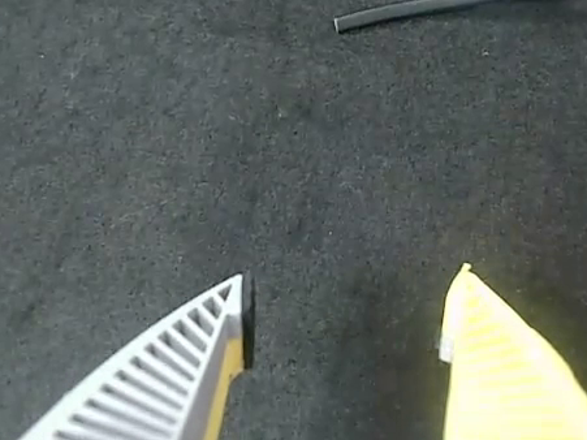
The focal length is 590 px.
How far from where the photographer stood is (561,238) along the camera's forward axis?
17.5cm

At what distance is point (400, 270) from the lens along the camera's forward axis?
17.4 centimetres

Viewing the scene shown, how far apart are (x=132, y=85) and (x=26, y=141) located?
1.49 inches

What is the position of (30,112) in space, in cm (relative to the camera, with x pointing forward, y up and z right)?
(18.9, 3.5, -8.5)

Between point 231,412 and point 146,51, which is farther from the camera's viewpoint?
point 146,51

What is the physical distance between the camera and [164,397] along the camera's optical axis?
90 millimetres

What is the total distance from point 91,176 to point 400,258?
3.86 inches

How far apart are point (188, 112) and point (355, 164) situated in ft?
0.183

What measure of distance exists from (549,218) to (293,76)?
89 millimetres

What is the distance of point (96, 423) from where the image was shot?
0.279 feet

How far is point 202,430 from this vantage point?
0.309ft

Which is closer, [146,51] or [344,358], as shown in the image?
[344,358]

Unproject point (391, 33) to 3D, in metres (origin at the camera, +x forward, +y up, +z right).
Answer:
(0.191, 0.061, 0.032)

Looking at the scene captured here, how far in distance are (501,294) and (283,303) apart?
2.45 inches

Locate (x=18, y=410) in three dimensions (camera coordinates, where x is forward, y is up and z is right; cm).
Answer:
(16.9, -5.4, -7.8)

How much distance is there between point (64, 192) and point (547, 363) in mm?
144

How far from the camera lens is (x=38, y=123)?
0.188 meters

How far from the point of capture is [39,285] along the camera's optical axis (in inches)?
6.96

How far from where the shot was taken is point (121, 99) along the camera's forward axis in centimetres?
18.9

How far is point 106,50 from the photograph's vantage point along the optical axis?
193 millimetres
